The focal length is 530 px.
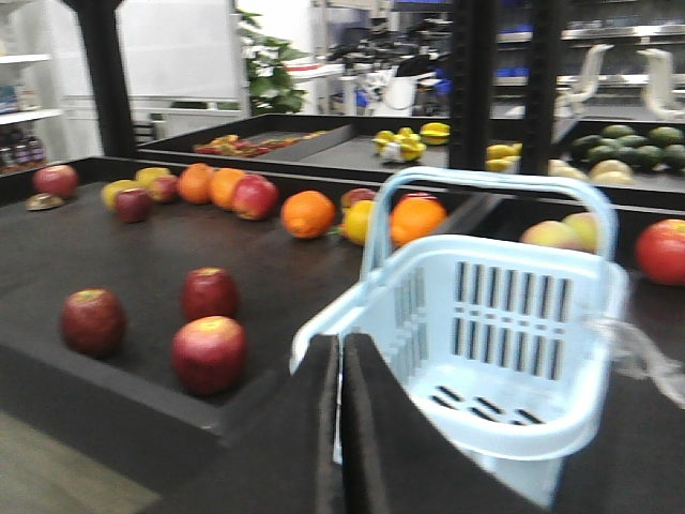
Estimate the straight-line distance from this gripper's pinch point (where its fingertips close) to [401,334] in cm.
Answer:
40.2

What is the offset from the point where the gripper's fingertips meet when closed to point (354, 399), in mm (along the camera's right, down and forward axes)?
(2, -3, -32)

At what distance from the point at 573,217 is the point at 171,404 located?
673 mm

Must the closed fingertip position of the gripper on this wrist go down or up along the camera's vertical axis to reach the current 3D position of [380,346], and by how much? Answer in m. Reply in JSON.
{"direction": "down", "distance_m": 0.066}

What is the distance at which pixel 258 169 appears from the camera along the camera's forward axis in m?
1.363

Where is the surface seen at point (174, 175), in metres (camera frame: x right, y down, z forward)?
(-0.425, -0.167, 1.372)

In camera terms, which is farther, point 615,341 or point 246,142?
point 246,142

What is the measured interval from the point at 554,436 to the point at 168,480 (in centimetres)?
33.2

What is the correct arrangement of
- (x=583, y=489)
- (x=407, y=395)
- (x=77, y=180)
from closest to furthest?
(x=407, y=395)
(x=583, y=489)
(x=77, y=180)

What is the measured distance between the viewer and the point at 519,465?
0.294 metres

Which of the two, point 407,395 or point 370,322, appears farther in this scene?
point 370,322

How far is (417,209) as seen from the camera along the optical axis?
34.86 inches

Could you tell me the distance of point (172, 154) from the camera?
1.524 m

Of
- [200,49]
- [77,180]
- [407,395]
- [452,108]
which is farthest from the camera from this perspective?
[200,49]

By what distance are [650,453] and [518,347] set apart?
0.458 ft

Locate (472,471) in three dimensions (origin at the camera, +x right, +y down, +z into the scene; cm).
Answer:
(1.7, 3.0, 6.8)

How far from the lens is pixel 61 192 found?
52.52 inches

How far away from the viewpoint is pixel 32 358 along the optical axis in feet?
1.699

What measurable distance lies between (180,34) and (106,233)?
1340mm

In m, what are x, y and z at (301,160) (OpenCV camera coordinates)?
(-0.121, -0.249, 1.657)

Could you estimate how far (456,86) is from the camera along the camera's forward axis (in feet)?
3.152

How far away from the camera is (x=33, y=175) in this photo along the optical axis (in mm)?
1398

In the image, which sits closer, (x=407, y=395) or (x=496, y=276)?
(x=407, y=395)

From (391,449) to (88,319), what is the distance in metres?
0.621

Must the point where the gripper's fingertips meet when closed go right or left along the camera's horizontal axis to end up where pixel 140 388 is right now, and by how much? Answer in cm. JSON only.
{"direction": "left", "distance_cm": 17.1}

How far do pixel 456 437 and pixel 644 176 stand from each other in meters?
1.178

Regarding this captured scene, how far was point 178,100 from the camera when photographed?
228.1cm
